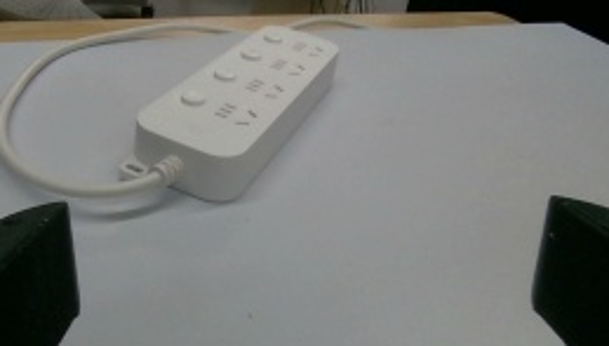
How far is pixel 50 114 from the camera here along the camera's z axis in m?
0.315

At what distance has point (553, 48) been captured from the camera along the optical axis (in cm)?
63.9

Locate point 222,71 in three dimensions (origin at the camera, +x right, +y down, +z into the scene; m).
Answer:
(-0.055, -0.067, 0.335)

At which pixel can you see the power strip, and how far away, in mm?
[243, 109], 305 mm

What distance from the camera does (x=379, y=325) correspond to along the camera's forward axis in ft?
0.764

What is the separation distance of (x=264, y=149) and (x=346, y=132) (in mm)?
89

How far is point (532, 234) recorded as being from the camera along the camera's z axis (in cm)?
31.7

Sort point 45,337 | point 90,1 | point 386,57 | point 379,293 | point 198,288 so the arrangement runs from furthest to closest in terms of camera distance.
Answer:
point 90,1, point 386,57, point 379,293, point 198,288, point 45,337

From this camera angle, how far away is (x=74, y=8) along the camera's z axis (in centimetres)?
180.4

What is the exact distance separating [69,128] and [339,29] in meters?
0.325

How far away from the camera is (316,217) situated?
0.286m

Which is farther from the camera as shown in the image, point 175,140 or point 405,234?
point 405,234

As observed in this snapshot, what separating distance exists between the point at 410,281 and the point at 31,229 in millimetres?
212

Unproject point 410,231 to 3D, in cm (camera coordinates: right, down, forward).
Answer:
(5.9, 3.3, 29.3)

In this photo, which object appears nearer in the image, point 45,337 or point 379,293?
point 45,337

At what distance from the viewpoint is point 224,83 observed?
0.328 meters

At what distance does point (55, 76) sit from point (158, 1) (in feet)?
6.684

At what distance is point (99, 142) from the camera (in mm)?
302
